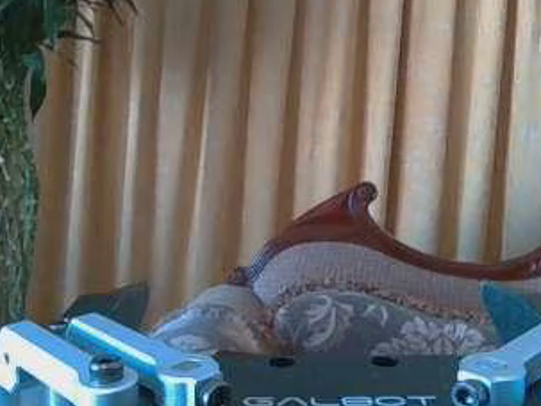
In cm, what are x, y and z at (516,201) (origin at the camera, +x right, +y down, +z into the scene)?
(81.1, -0.8, 230.8)

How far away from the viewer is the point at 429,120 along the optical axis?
7.595 feet

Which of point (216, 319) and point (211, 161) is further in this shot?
point (211, 161)

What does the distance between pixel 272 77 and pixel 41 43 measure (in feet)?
2.752

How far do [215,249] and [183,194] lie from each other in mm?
228

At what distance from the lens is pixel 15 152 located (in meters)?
1.878

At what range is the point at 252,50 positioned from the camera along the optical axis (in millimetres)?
2413

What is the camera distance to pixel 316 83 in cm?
238.7

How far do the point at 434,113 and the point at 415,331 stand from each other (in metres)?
0.941

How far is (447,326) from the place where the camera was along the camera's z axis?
161.8cm

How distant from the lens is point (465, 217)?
234.7 centimetres

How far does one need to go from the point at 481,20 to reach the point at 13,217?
5.125ft

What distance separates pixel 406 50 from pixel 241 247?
34.78 inches

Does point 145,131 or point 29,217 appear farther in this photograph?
point 145,131

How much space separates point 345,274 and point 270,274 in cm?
21.1

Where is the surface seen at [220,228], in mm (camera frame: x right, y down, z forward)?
(-176, 84, 2514)

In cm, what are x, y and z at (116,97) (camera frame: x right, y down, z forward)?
(-55.0, -37.9, 250.0)

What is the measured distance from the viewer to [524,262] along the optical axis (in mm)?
1815

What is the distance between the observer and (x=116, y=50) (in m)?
2.481

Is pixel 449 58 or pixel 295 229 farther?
pixel 449 58

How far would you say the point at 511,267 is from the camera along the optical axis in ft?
5.958

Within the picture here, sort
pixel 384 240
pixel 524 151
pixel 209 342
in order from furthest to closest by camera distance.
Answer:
pixel 524 151, pixel 384 240, pixel 209 342

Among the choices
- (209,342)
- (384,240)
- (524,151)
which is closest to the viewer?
(209,342)
